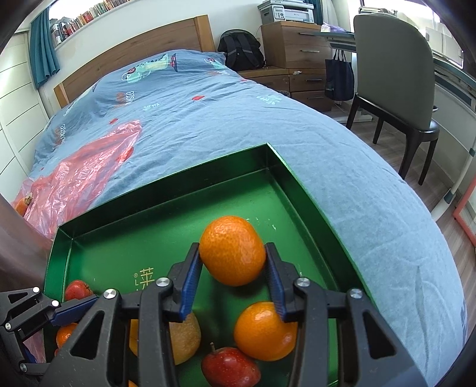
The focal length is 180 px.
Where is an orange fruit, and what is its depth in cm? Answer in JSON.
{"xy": [232, 251], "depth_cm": 9.7}
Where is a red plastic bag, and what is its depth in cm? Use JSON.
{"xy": [76, 180], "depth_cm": 27.6}
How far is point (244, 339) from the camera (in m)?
0.075
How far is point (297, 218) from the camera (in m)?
0.149
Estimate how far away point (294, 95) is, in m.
1.264
